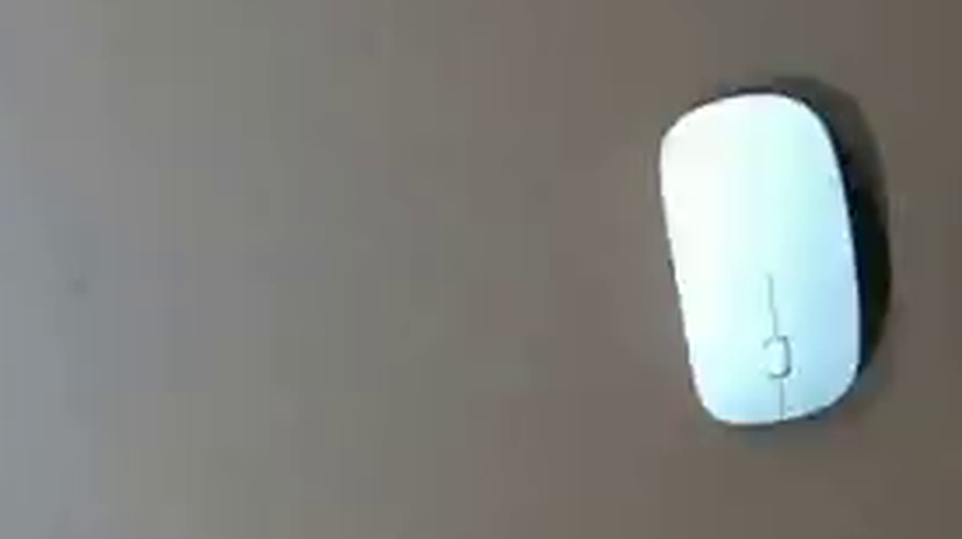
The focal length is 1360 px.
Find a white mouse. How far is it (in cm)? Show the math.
Position in the image: (757, 211)
Opposite edges: (739, 95), (793, 419)
Span in pixels = √((793 - 739)² + (419 - 95)²) = 328 px
Actual span ≈ 11.3 cm
Distance from the camera = focal length × actual span / span in pixels = 1360 × 11.3 / 328 = 46.9 cm
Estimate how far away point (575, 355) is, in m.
0.478
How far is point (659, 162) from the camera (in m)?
0.462
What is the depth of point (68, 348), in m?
0.482
